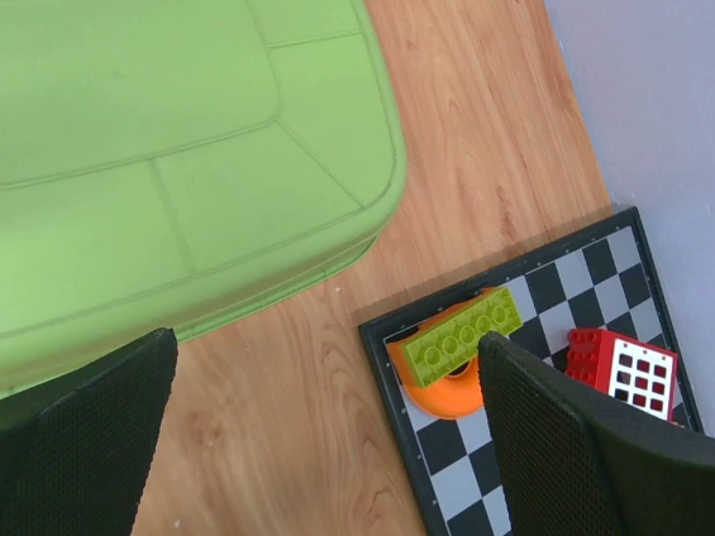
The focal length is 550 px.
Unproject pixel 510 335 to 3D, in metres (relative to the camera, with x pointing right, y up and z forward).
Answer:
(0.122, -0.054, 0.438)

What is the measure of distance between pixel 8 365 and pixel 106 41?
0.162m

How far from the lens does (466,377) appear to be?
0.401m

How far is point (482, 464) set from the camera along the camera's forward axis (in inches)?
16.29

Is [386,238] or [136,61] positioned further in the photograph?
[386,238]

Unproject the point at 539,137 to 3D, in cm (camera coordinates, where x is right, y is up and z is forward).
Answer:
(16.6, 12.0, 50.0)

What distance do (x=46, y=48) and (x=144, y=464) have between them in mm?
219

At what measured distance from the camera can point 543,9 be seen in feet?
1.694

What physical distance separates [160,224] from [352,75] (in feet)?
0.476

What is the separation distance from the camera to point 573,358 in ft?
1.483

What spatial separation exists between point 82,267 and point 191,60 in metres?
0.121

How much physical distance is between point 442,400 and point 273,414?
4.66 inches

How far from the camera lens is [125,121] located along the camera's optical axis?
26.6 centimetres

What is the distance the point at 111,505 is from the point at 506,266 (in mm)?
378

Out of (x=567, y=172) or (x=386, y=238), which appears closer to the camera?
(x=386, y=238)

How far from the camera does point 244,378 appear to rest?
359 millimetres

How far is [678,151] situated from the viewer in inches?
18.48

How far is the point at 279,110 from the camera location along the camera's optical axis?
303 mm

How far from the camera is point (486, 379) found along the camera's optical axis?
142mm

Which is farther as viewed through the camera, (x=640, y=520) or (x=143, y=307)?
(x=143, y=307)

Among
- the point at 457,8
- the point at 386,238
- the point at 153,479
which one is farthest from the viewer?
the point at 457,8

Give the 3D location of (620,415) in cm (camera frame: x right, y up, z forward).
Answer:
(4.3, -2.4, 8.9)

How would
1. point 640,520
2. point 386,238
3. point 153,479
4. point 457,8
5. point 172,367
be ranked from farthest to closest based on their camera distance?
point 457,8
point 386,238
point 153,479
point 172,367
point 640,520
